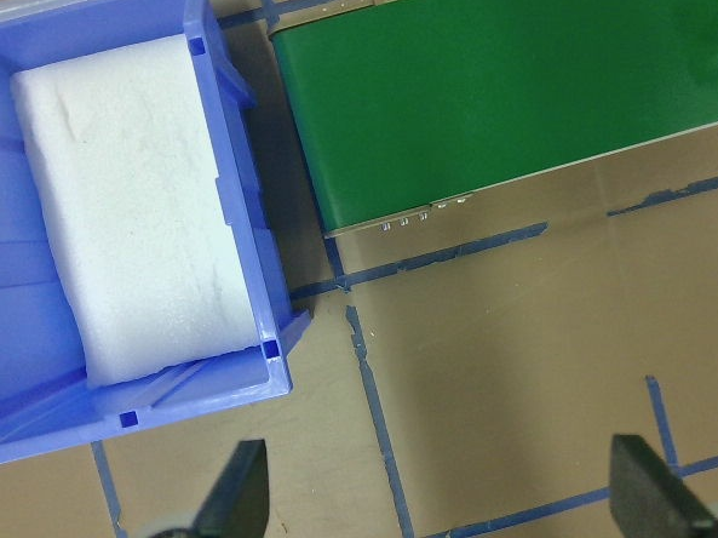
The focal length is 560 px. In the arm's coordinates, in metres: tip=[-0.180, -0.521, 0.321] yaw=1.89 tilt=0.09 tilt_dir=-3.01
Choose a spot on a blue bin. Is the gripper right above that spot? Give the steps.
Blue bin: at (50, 411)
Spot straight below the gripper: (399, 309)
Offset right in the picture ≈ -0.253 m
Offset up in the picture ≈ -0.059 m
Picture right, in the arm's axes = (cos(yaw), sin(yaw)) = (cos(1.89), sin(1.89)) = (-0.314, 0.949)
Picture up, in the arm's axes = (-sin(yaw), cos(yaw)) = (-0.949, -0.314)
Move = offset right × picture right + offset up × picture up = -0.253 × (-0.314, 0.949) + (-0.059) × (-0.949, -0.314) = (0.135, -0.222) m
Goal = tip + move = (-0.180, -0.521) + (0.135, -0.222) = (-0.045, -0.743) m
Distance to move = √(0.135² + (-0.222)²) = 0.260 m
Lined up (within 0.02 m)? 0.260 ≥ 0.02, so no
